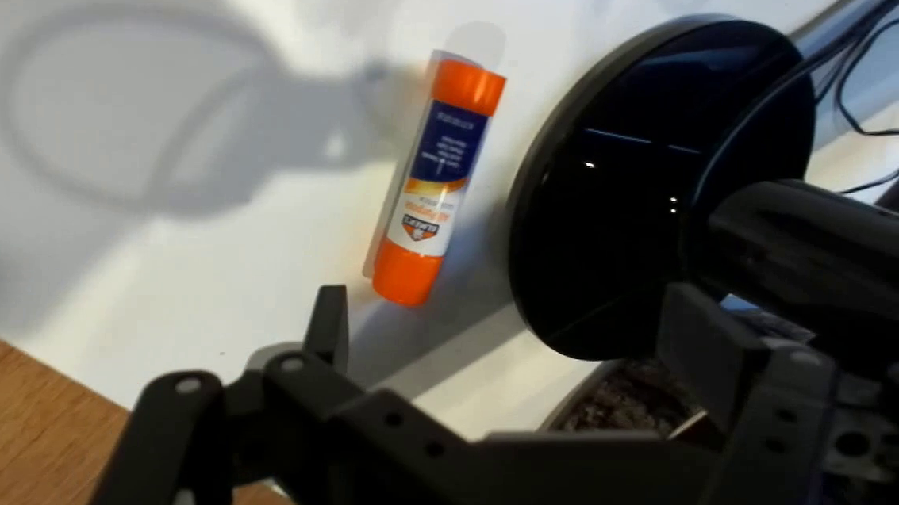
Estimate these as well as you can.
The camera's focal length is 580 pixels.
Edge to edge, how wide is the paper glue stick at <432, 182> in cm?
2.4
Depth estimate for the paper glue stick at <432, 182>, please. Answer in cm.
24.0
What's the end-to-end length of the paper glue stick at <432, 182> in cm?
10.4
